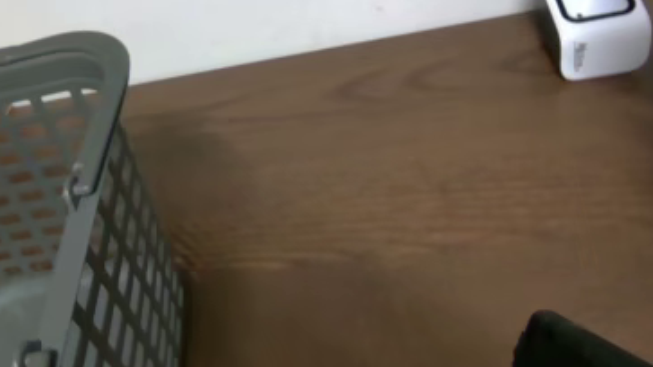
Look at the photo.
Operator: Let me know the depth of pixel (130, 285). I need it in centimetres.
Robot: About 36.5 cm
Operator: Let me know the depth of pixel (499, 171). I need it in centimetres.
Robot: About 62.0 cm
Operator: Let me know the depth of pixel (547, 112). I need it in centimetres.
Robot: About 66.3 cm
Operator: Let me know the depth of pixel (107, 53). I need it in centimetres.
Robot: About 38.1 cm
Operator: Let me know the depth of pixel (15, 13). I need it in centimetres.
Robot: About 72.4 cm
Operator: Let me know the depth of pixel (504, 330). I need it in centimetres.
Robot: About 51.2 cm
